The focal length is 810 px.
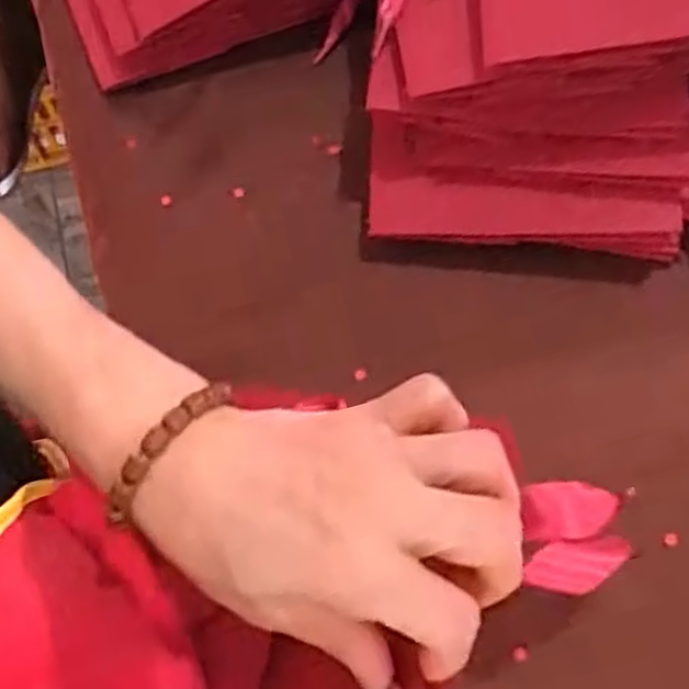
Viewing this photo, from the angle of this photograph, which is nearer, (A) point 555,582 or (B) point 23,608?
(B) point 23,608

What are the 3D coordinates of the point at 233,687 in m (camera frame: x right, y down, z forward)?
(-0.042, 0.128, 0.305)

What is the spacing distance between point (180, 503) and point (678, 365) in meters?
0.256

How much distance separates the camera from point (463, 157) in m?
0.376

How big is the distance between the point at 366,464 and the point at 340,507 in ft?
0.065

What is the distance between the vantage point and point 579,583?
0.279 meters

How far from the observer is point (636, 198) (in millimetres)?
371

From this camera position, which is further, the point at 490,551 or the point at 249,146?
the point at 249,146

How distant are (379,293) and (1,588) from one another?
0.756 ft

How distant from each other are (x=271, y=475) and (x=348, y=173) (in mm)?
205

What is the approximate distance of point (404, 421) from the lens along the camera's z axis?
0.888ft

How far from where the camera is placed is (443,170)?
1.246 ft

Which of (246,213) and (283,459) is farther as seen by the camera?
(246,213)

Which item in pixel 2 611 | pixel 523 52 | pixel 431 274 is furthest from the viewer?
pixel 431 274

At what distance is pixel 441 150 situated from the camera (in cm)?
37.5

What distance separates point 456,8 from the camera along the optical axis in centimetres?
36.0

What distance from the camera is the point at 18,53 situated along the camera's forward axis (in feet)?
2.730

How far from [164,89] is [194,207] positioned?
0.077m

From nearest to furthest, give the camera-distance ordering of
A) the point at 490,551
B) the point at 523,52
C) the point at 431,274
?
the point at 490,551 → the point at 523,52 → the point at 431,274

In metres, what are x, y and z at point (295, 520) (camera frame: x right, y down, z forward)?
(-0.014, 0.051, 0.236)

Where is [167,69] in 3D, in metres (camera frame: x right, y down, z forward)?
(-0.094, -0.145, 0.423)

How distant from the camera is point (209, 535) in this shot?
240 mm

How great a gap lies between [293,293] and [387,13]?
0.136 meters
